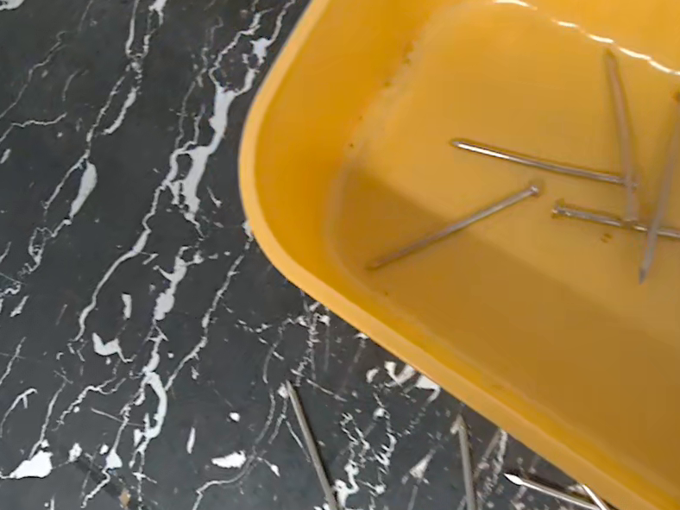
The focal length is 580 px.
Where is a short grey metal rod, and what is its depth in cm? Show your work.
Pixel: (535, 187)
Opposite edges: (368, 269), (540, 186)
Size in pixels = sqrt((540 - 368)^2 + (269 - 186)^2) = 191 px
True size: about 7.7 cm
Depth = focal length * true size / size in pixels = 580 * 7.7 / 191 = 23.4 cm
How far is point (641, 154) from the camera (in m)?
0.230
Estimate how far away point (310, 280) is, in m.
0.188
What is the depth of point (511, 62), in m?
0.250
